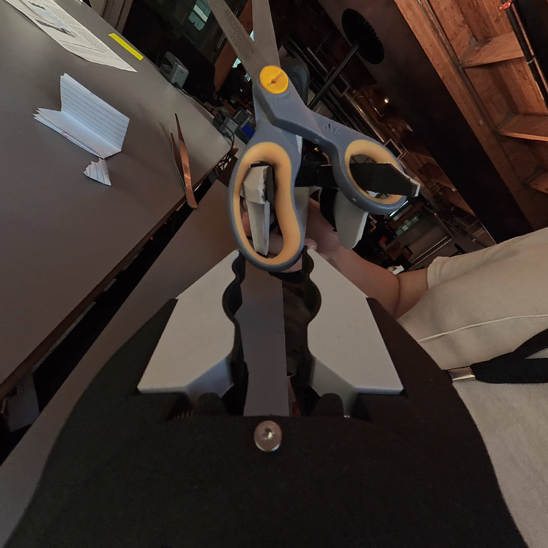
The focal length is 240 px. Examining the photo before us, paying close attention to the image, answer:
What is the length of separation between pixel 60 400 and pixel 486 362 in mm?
297

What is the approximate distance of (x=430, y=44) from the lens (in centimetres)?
309.6

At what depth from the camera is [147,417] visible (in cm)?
5.8

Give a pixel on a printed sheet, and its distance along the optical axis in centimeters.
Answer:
(79, 35), 46.2 centimeters

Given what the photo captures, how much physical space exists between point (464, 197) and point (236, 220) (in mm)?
5663

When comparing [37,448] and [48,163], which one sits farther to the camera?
[48,163]

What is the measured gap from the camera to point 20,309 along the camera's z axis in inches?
5.15

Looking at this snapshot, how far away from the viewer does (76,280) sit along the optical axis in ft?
0.524

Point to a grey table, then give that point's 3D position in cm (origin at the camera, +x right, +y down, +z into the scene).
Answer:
(54, 233), at (-15.7, -3.0, 17.0)

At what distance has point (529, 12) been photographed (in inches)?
74.80

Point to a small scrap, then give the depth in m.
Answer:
[98, 174], 0.237 m

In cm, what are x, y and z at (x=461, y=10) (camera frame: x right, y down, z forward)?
(235.0, -330.3, 288.3)

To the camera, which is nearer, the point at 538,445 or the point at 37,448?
the point at 37,448

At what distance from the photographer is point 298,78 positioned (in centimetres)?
19.9

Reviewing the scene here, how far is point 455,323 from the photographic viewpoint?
23.7 centimetres

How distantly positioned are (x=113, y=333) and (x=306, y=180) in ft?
0.595

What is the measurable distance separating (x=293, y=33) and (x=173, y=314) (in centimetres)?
684.5

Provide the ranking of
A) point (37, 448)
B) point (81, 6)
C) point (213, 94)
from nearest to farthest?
point (37, 448) < point (81, 6) < point (213, 94)

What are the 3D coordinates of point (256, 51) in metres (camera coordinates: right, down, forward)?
(-0.009, -0.126, 0.132)

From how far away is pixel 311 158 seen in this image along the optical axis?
23.9 centimetres
